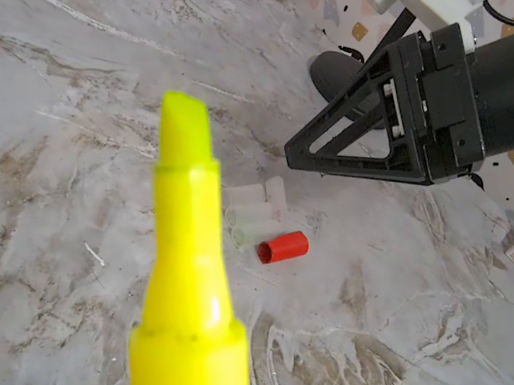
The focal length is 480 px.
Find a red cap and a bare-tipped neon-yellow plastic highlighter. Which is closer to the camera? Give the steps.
Red cap: pixel (281, 249), depth ≈ 34.6 cm
Bare-tipped neon-yellow plastic highlighter: pixel (187, 346), depth ≈ 5.4 cm
Compare the depths: 5.4 < 34.6
Closer: bare-tipped neon-yellow plastic highlighter
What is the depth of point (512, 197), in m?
0.62
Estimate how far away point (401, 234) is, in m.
0.45
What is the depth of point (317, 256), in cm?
37.8
